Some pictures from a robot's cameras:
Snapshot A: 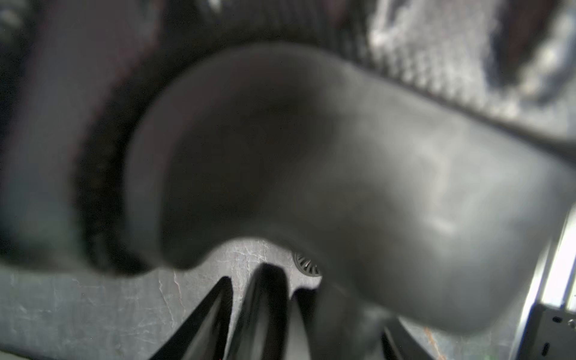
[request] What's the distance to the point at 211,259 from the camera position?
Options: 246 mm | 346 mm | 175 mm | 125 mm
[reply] 246 mm
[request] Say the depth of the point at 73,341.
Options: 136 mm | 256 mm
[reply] 256 mm
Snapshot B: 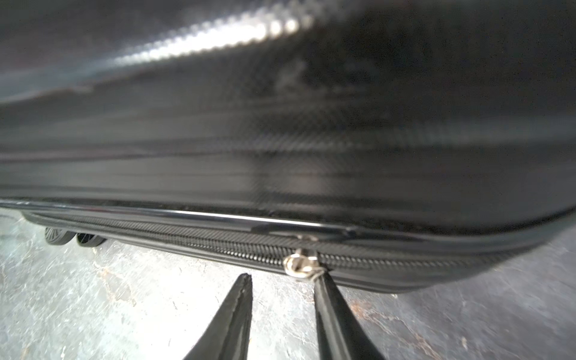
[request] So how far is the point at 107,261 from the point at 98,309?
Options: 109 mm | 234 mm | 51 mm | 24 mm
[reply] 51 mm
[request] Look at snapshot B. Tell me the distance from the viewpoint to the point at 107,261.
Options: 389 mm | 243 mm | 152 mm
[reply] 243 mm
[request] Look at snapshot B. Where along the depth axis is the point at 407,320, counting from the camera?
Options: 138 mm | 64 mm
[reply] 138 mm
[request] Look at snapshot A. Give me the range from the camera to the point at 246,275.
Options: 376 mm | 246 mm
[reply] 246 mm
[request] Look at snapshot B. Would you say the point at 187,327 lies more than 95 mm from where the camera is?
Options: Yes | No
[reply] Yes
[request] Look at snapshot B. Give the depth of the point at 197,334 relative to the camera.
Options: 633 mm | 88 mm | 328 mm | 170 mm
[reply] 170 mm
